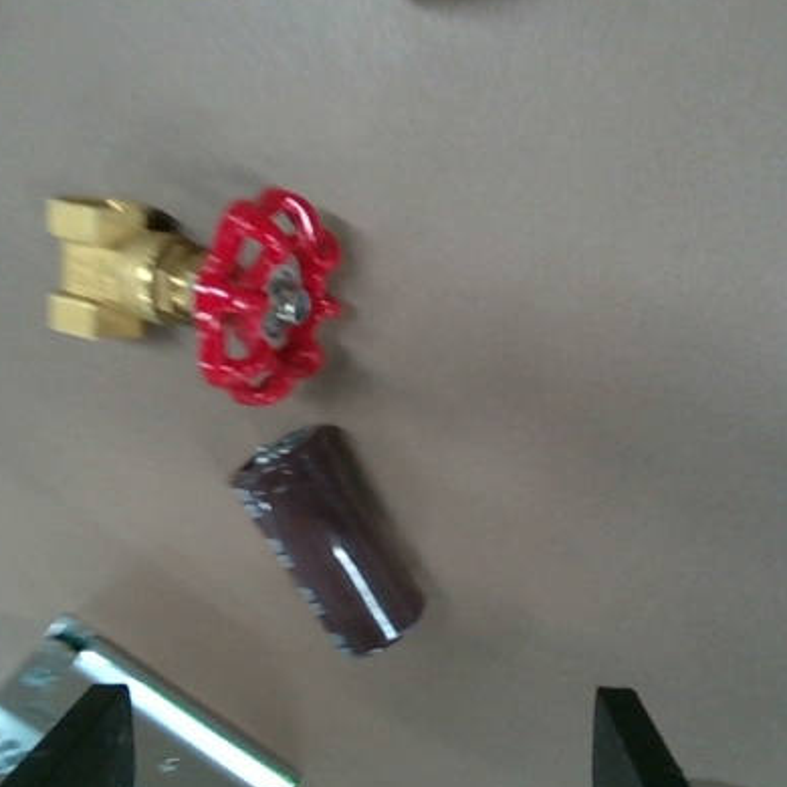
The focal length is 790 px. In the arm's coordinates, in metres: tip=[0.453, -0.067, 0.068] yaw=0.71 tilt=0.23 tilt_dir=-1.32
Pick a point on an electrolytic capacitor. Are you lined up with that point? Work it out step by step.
Electrolytic capacitor: at (333, 541)
Going straight down, the gripper lands at: (395, 599)
Gap right in the picture ≈ -0.015 m
Gap up in the picture ≈ 0.019 m
Picture right, in the arm's axes = (cos(yaw), sin(yaw)) = (cos(0.71), sin(0.71)) = (0.758, 0.652)
Picture up, in the arm's axes = (-sin(yaw), cos(yaw)) = (-0.652, 0.758)
Move = gap right × picture right + gap up × picture up = -0.015 × (0.758, 0.652) + 0.019 × (-0.652, 0.758) = (-0.024, 0.005) m
New position = tip + move = (0.453, -0.067) + (-0.024, 0.005) = (0.429, -0.062) m
Distance to move = √((-0.024)² + 0.005²) = 0.025 m
Lined up (within 0.02 m)? 0.025 ≥ 0.02, so no
